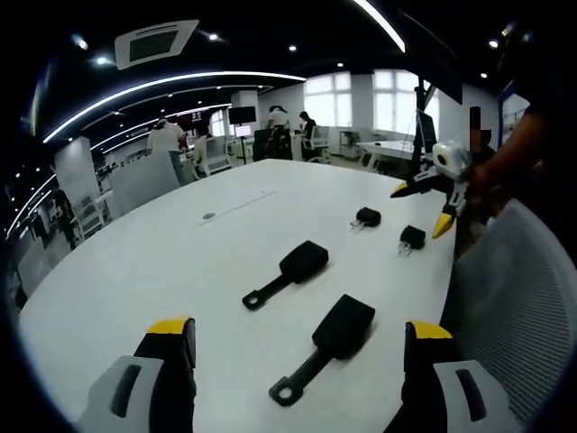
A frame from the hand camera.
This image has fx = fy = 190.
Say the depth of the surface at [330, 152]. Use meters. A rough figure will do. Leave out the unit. 4.3
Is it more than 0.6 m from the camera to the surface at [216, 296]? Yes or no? No
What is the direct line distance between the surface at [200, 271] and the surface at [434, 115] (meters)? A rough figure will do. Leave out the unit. 4.1
